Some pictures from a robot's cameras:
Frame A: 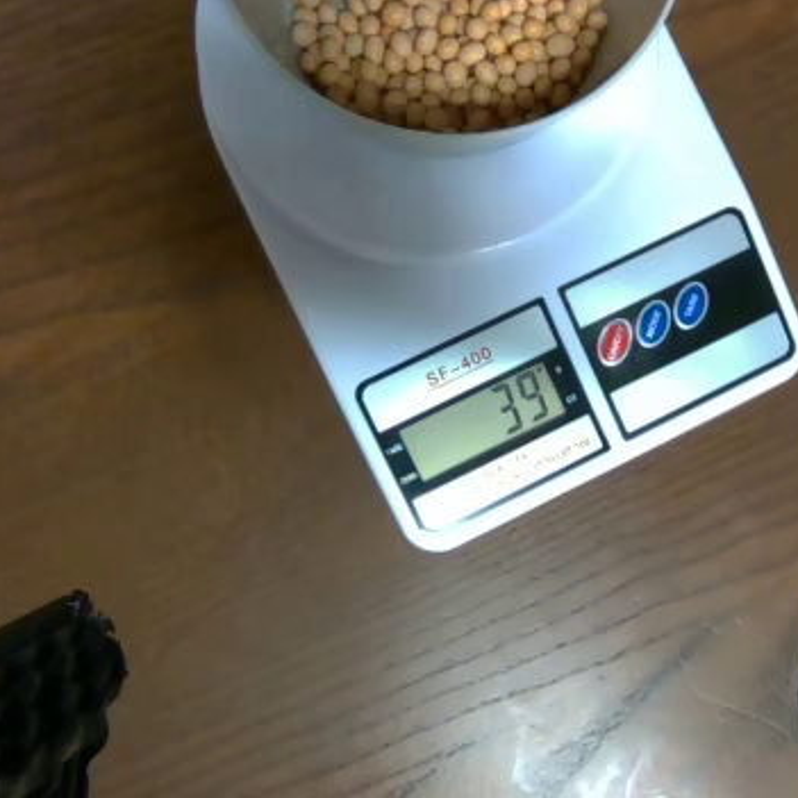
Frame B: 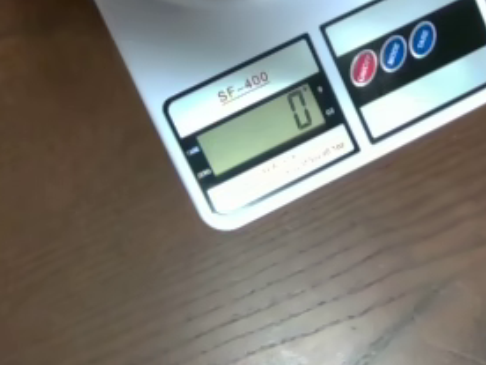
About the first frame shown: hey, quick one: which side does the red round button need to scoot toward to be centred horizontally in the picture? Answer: Left
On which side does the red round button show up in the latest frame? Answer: Right
